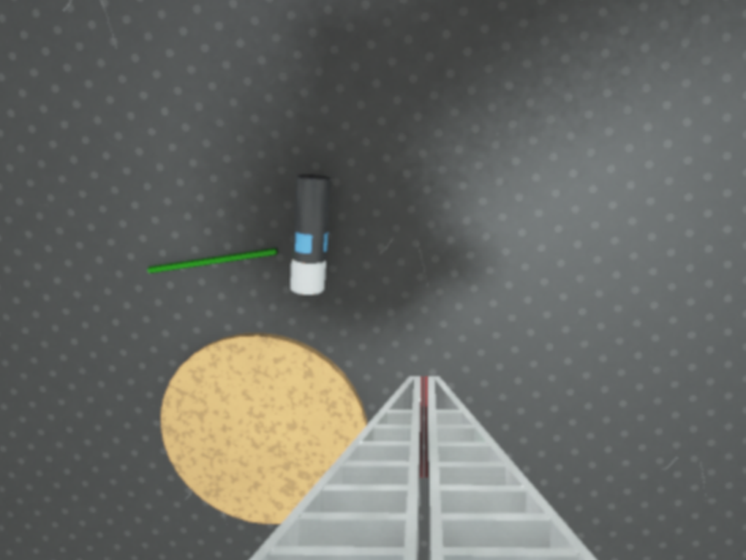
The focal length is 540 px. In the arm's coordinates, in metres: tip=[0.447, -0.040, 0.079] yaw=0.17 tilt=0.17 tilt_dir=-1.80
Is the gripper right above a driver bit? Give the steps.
Driver bit: at (212, 260)
Where the gripper would land: (438, 291)
Offset right in the image ≈ -0.102 m
Offset up in the image ≈ 0.013 m
Image right, in the arm's axes = (cos(yaw), sin(yaw)) = (cos(0.17), sin(0.17)) = (0.986, 0.169)
Image up, in the arm's axes = (-sin(yaw), cos(yaw)) = (-0.169, 0.986)
Move = offset right × image right + offset up × image up = -0.102 × (0.986, 0.169) + 0.013 × (-0.169, 0.986) = (-0.103, -0.004) m
Goal = tip + move = (0.447, -0.040) + (-0.103, -0.004) = (0.344, -0.044) m
Length of the move = √((-0.103)² + (-0.004)²) = 0.103 m
Lined up (within 0.02 m)? 0.103 ≥ 0.02, so no
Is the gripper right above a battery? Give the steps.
Battery: at (310, 233)
Where the gripper would land: (438, 291)
Offset right in the image ≈ -0.053 m
Offset up in the image ≈ 0.029 m
Image right, in the arm's axes = (cos(yaw), sin(yaw)) = (cos(0.17), sin(0.17)) = (0.986, 0.169)
Image up, in the arm's axes = (-sin(yaw), cos(yaw)) = (-0.169, 0.986)
Move = offset right × image right + offset up × image up = -0.053 × (0.986, 0.169) + 0.029 × (-0.169, 0.986) = (-0.057, 0.020) m
Goal = tip + move = (0.447, -0.040) + (-0.057, 0.020) = (0.390, -0.020) m
Length of the move = √((-0.057)² + 0.020²) = 0.060 m
Lined up (within 0.02 m)? 0.060 ≥ 0.02, so no
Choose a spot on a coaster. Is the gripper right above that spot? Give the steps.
Coaster: at (258, 423)
Where the gripper would land: (438, 291)
Offset right in the image ≈ -0.086 m
Offset up in the image ≈ -0.067 m
Image right, in the arm's axes = (cos(yaw), sin(yaw)) = (cos(0.17), sin(0.17)) = (0.986, 0.169)
Image up, in the arm's axes = (-sin(yaw), cos(yaw)) = (-0.169, 0.986)
Move = offset right × image right + offset up × image up = -0.086 × (0.986, 0.169) + (-0.067) × (-0.169, 0.986) = (-0.073, -0.081) m
Goal = tip + move = (0.447, -0.040) + (-0.073, -0.081) = (0.374, -0.121) m
Length of the move = √((-0.073)² + (-0.081)²) = 0.109 m
Lined up (within 0.02 m)? 0.109 ≥ 0.02, so no
